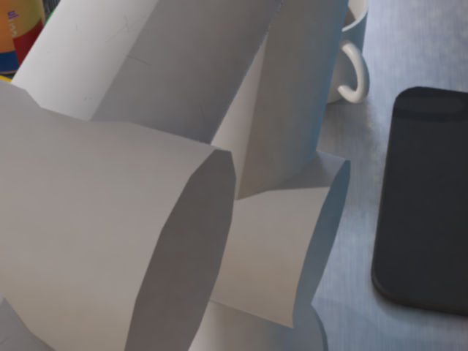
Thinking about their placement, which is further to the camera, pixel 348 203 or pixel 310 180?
pixel 348 203

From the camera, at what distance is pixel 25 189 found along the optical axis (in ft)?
1.096

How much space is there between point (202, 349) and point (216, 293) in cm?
10.3

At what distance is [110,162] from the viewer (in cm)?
34.0

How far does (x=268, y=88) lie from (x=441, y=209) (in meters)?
0.354

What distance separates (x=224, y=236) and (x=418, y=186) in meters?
0.471

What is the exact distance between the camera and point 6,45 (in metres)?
0.913

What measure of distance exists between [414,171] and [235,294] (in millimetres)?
332

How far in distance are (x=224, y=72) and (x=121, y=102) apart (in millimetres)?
48

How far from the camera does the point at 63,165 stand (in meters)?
0.339

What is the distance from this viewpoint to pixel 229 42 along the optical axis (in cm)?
39.3

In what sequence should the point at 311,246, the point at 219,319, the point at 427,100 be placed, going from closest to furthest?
the point at 311,246 → the point at 219,319 → the point at 427,100

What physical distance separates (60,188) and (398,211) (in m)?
0.540

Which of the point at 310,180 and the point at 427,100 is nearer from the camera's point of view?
the point at 310,180

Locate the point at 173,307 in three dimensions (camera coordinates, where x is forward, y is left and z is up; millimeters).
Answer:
(367, 21, -46)

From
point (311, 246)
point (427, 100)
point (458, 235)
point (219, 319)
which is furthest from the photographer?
point (427, 100)

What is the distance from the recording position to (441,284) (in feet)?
2.622

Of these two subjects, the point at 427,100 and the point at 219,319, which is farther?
the point at 427,100

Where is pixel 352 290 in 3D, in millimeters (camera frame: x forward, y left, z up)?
(808, -91, -89)

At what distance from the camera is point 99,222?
32.8cm

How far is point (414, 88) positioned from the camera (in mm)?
918

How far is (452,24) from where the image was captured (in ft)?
3.211

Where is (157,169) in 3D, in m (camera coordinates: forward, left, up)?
(0.338, 0.025, 0.002)
